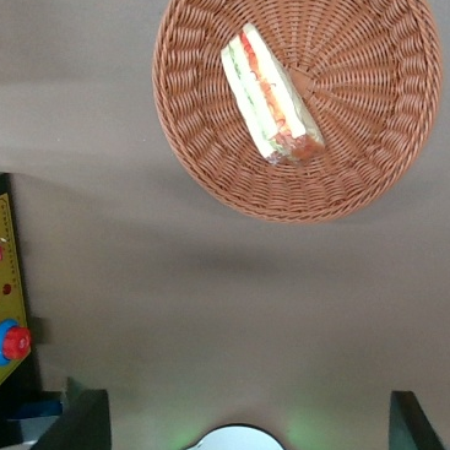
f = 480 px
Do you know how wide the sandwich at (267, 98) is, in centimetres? About 5.5 centimetres.
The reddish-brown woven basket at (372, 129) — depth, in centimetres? About 54.0 centimetres.
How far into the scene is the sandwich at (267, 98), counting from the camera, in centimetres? About 44.8 centimetres.
